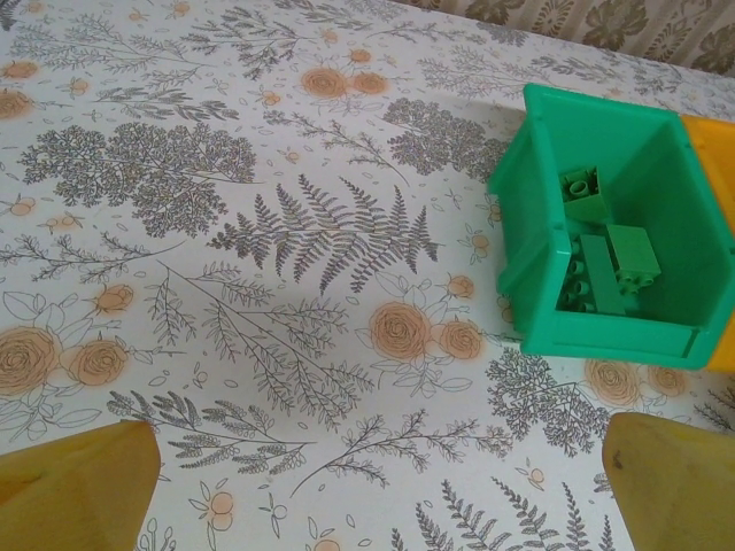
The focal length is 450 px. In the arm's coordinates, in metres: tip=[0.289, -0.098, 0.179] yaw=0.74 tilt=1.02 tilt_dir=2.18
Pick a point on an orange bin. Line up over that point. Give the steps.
Orange bin: at (713, 137)
Spot straight below the gripper: (316, 508)
Offset right in the image ≈ 0.276 m
Offset up in the image ≈ 0.240 m
Image right, in the arm's axes = (cos(yaw), sin(yaw)) = (cos(0.74), sin(0.74)) = (0.738, 0.674)
Image up, in the arm's axes = (-sin(yaw), cos(yaw)) = (-0.674, 0.738)
Move = offset right · image right + offset up · image up = 0.276 · (0.738, 0.674) + 0.240 · (-0.674, 0.738) = (0.042, 0.363) m
New position = tip + move = (0.289, -0.098) + (0.042, 0.363) = (0.331, 0.265) m
Distance to move = √(0.042² + 0.363²) = 0.365 m
Lined up to begin with (within 0.02 m)? 0.365 ≥ 0.02, so no
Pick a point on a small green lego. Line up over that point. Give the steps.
Small green lego: at (634, 257)
Spot straight below the gripper: (316, 508)
Offset right in the image ≈ 0.208 m
Offset up in the image ≈ 0.152 m
Image right, in the arm's axes = (cos(yaw), sin(yaw)) = (cos(0.74), sin(0.74)) = (0.738, 0.674)
Image up, in the arm's axes = (-sin(yaw), cos(yaw)) = (-0.674, 0.738)
Move = offset right · image right + offset up · image up = 0.208 · (0.738, 0.674) + 0.152 · (-0.674, 0.738) = (0.051, 0.252) m
New position = tip + move = (0.289, -0.098) + (0.051, 0.252) = (0.340, 0.154) m
Distance to move = √(0.051² + 0.252²) = 0.257 m
Lined up to begin with (within 0.02 m)? 0.257 ≥ 0.02, so no
